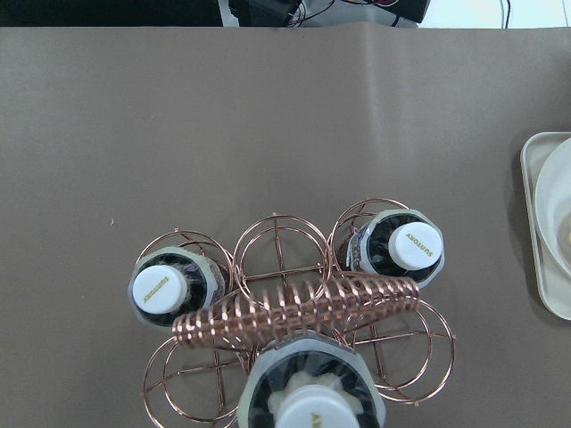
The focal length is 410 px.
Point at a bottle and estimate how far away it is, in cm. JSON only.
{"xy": [175, 281], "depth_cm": 24.8}
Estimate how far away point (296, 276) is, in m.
0.467
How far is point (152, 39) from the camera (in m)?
0.525
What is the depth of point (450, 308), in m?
0.460
